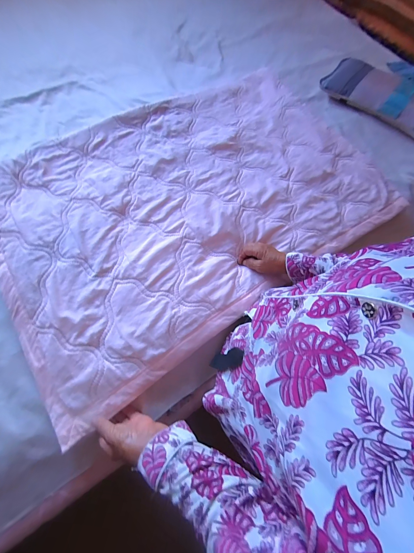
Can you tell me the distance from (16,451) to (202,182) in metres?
0.656

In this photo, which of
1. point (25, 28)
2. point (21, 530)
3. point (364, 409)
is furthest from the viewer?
point (25, 28)

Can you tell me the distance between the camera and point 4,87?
2.212 feet

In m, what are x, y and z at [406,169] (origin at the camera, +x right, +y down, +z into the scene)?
(0.620, -0.340, 0.744)

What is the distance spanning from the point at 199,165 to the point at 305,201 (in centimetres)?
30.1

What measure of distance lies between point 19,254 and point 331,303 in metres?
0.576

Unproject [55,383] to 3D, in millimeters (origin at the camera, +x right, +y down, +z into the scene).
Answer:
(-275, 189, 439)

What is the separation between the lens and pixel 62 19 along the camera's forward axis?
0.772 m

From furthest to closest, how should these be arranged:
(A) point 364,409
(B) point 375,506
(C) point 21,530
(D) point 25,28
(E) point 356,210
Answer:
(D) point 25,28
(E) point 356,210
(C) point 21,530
(A) point 364,409
(B) point 375,506

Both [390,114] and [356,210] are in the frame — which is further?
[390,114]

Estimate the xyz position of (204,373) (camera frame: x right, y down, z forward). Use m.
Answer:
(-0.007, 0.195, 0.513)

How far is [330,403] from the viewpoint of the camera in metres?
0.177

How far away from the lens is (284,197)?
629 mm

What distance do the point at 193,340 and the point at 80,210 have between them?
393mm

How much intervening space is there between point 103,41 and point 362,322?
1.243 m

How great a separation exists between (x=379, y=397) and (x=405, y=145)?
96.8 cm

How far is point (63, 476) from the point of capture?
0.439m

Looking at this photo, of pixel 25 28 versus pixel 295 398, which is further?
pixel 25 28

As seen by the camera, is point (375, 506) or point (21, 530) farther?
point (21, 530)

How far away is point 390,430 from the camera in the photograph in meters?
0.145

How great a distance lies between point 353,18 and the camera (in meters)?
1.088

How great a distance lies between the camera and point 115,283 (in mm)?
497

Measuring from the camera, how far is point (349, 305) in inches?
7.84
